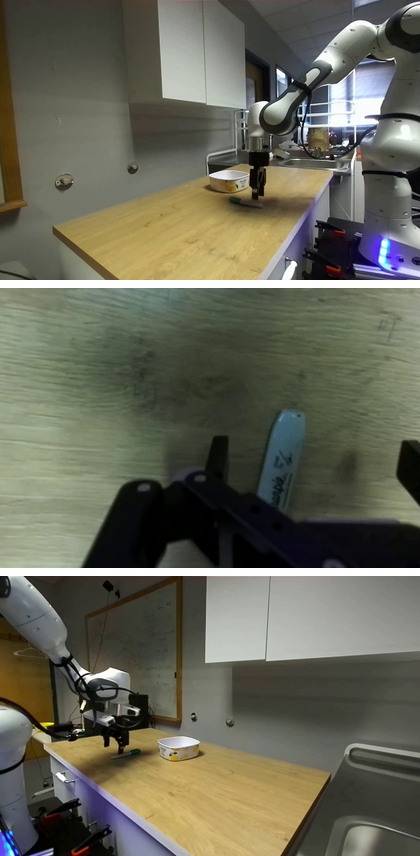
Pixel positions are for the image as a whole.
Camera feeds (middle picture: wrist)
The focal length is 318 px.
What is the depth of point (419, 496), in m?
0.139
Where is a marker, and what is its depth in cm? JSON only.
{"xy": [283, 459], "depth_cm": 19.5}
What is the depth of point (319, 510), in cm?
22.3
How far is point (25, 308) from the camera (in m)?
0.152
